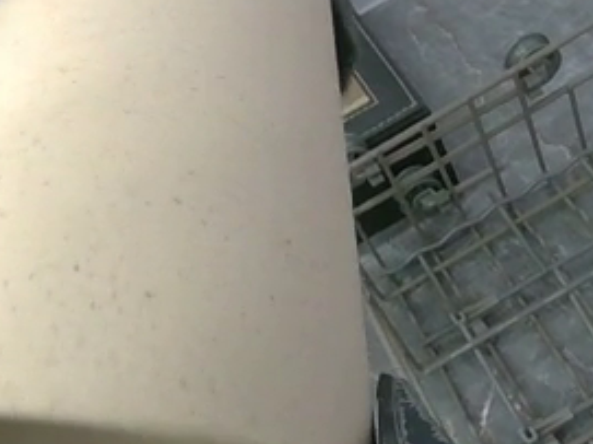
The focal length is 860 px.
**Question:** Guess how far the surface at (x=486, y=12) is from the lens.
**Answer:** approximately 25.6 inches

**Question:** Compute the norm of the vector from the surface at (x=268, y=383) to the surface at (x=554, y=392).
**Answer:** approximately 15.1 inches

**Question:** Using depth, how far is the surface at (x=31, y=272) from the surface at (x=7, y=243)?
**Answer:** approximately 0.2 inches

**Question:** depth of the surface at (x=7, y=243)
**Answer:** approximately 4.0 inches

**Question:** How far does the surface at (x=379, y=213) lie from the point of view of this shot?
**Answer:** approximately 21.6 inches

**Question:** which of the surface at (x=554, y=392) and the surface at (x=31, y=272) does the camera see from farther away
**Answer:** the surface at (x=554, y=392)

